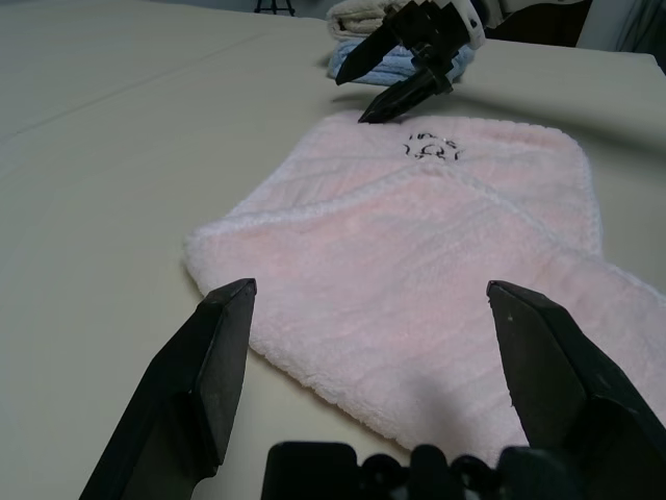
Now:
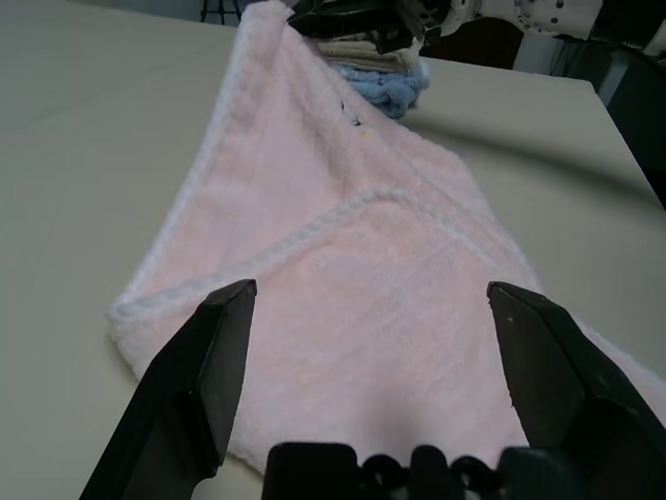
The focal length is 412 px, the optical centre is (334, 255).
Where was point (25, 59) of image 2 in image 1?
[96, 40]
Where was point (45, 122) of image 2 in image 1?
[113, 94]
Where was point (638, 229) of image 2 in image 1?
out of view
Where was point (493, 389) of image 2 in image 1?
hidden
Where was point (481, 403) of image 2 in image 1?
hidden
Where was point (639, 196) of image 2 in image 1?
out of view
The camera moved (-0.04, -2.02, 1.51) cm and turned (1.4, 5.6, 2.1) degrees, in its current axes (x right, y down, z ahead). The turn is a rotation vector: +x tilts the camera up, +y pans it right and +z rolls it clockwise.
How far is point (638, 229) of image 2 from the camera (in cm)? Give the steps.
In image 1: out of view, so can't triangulate
Depth by eye ≈ 32.2 cm
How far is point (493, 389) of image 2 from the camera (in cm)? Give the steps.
In image 1: hidden, so can't triangulate
Depth by eye ≈ 19.7 cm
